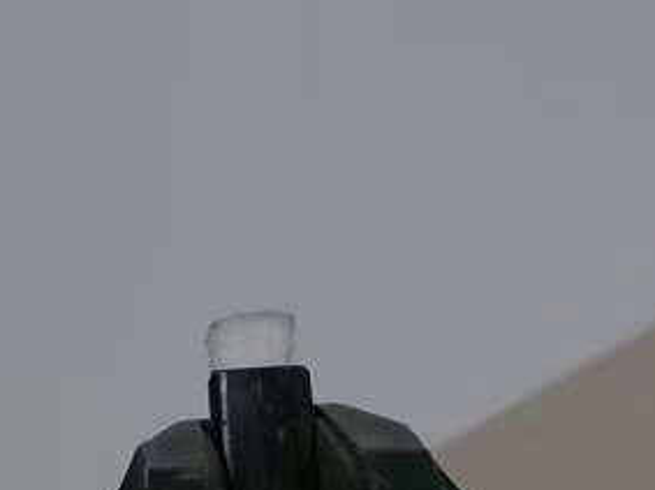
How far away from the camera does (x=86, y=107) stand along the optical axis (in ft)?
1.807

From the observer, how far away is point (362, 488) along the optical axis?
0.079 metres

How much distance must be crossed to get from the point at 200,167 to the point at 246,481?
49.6 cm

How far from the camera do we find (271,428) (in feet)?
0.303

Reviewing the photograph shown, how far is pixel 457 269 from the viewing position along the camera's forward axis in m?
0.627

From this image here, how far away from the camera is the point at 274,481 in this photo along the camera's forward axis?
0.090 m

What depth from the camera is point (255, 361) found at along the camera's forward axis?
0.318 ft

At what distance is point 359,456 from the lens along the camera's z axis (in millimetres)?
84

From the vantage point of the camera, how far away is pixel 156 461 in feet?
0.267

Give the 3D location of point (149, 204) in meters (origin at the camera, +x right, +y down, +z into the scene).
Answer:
(-0.111, -0.025, 0.569)

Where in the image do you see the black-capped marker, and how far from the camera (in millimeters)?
(260, 396), 93 millimeters

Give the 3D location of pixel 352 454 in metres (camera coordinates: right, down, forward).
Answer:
(0.002, 0.020, 0.085)
